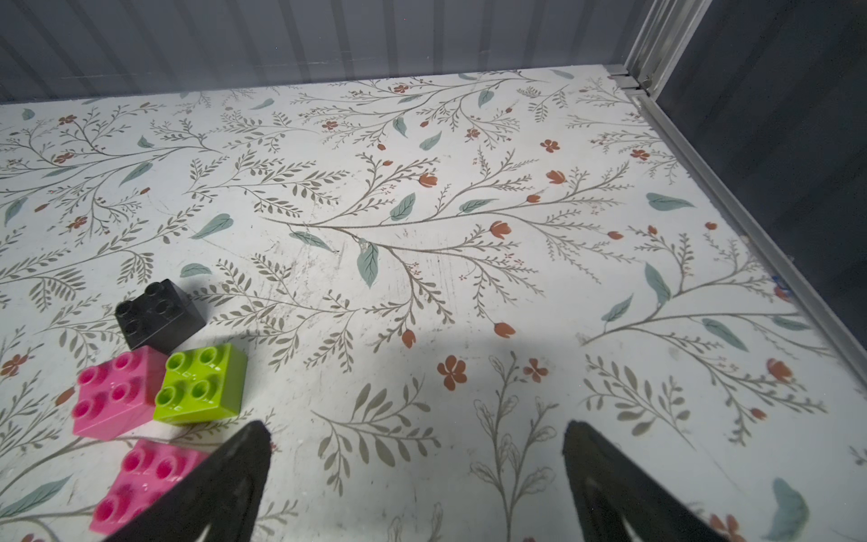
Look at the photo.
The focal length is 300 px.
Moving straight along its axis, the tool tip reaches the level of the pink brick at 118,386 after 4.6 cm.
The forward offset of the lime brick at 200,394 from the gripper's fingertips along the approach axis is 4.5 cm.
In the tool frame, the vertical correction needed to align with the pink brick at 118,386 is 2.9 cm down.
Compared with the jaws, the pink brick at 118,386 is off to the left.
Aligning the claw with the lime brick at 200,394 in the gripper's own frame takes 11.0 cm left and 3.2 cm down.
